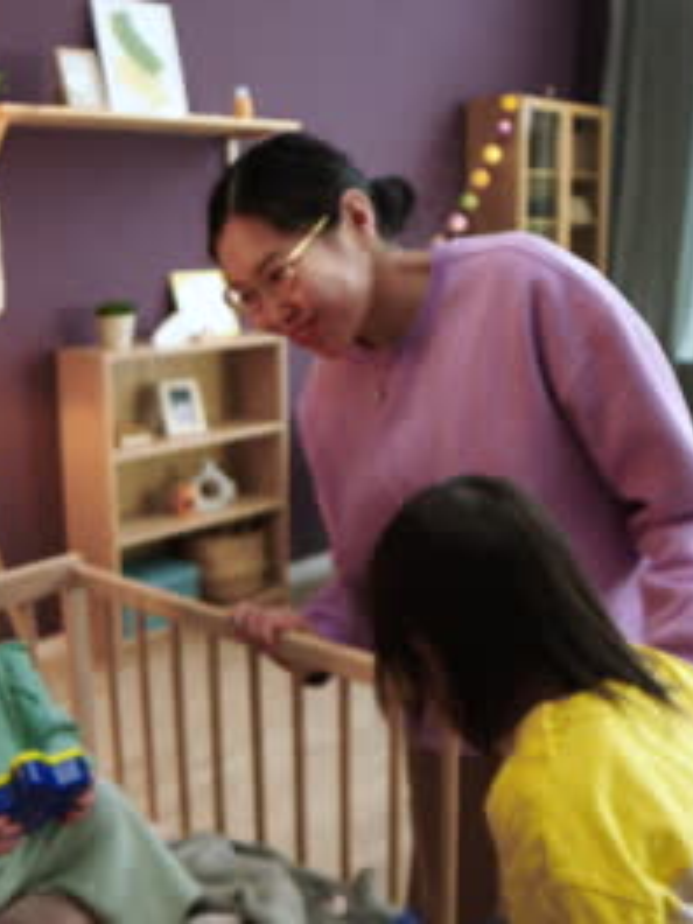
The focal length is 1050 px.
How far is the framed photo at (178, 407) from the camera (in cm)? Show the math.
Edge pixels: (182, 378), (182, 436)
Physical size ≈ 20.5 cm
Apparent size = 436 − 378 = 58 px
Depth = focal length × physical size / apparent size = 1050 × 20.5 / 58 = 371.1 cm
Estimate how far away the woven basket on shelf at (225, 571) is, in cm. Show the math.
Edge pixels: (190, 553), (268, 553)
Physical size ≈ 28.2 cm
Apparent size = 268 − 190 = 78 px
Depth = focal length × physical size / apparent size = 1050 × 28.2 / 78 = 379.6 cm
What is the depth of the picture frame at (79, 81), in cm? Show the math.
Edge pixels: (74, 47), (84, 109)
Physical size ≈ 19.5 cm
Apparent size = √((84 − 74)² + (109 − 47)²) = 63 px
Depth = focal length × physical size / apparent size = 1050 × 19.5 / 63 = 325.0 cm
